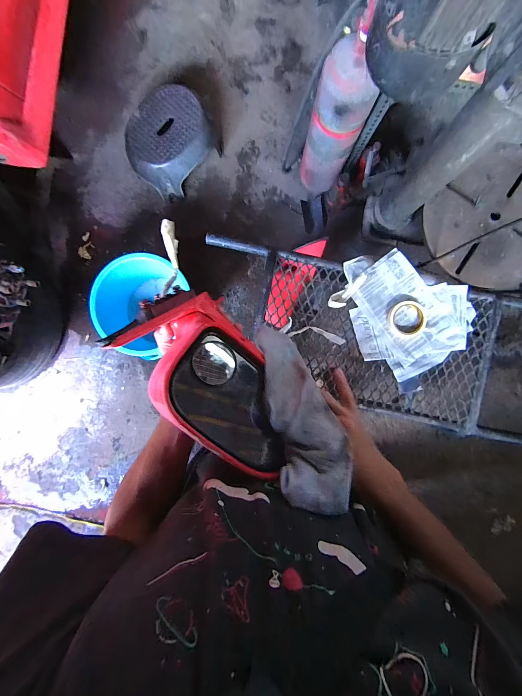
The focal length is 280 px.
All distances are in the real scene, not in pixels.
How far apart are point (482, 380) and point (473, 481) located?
86.7 centimetres

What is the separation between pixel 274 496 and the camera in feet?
0.943

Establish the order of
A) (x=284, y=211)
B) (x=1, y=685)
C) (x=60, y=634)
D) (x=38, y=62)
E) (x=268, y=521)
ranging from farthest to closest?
(x=284, y=211)
(x=38, y=62)
(x=268, y=521)
(x=60, y=634)
(x=1, y=685)

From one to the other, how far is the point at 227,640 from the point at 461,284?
3.077ft

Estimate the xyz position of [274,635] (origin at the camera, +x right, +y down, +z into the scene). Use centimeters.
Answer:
(0.8, 17.6, 17.3)

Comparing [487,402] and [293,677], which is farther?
[487,402]

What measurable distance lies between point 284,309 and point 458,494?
1326 mm

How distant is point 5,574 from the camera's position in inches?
9.01

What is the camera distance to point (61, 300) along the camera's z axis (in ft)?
4.489

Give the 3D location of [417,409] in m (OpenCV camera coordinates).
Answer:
(0.454, 0.178, 0.814)

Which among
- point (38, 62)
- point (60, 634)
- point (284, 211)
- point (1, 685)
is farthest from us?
point (284, 211)

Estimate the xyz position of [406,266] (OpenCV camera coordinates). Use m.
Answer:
(0.412, -0.229, 0.796)

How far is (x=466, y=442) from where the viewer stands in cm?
136.5

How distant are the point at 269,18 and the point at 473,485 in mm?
2430

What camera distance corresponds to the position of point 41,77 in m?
0.822

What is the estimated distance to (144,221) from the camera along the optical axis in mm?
1321

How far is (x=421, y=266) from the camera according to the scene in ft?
2.792

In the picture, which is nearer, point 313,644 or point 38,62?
point 313,644

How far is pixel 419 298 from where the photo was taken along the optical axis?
0.796 meters

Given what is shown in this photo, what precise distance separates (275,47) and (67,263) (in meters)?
1.431

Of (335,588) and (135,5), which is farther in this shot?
(135,5)

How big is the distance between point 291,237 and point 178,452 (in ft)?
3.708

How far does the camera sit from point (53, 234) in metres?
1.381
